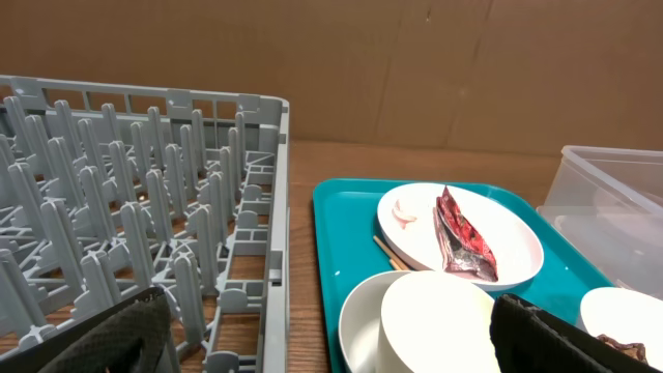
With respect to the gripper tips, the lateral displacement of the chopstick near (395, 262) is 65 mm right.
From the fingertips, the distance to the dish rack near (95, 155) comes to 419 mm.
The distance from the fingertips to the small dish near (512, 239) is 368 mm.
Counting only the direction the gripper points, the chopstick near (395, 262) is ahead of the jaw tips by 209 mm.
